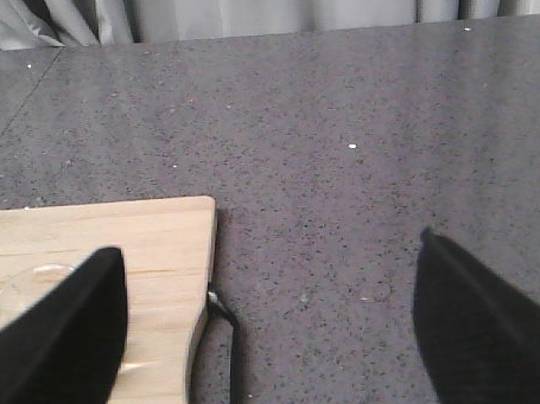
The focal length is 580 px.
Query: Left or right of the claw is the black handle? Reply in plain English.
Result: Left, no doubt.
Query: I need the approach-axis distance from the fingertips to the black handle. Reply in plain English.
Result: The black handle is 0.196 meters ahead.
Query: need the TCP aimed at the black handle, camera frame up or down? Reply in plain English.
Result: Shift down.
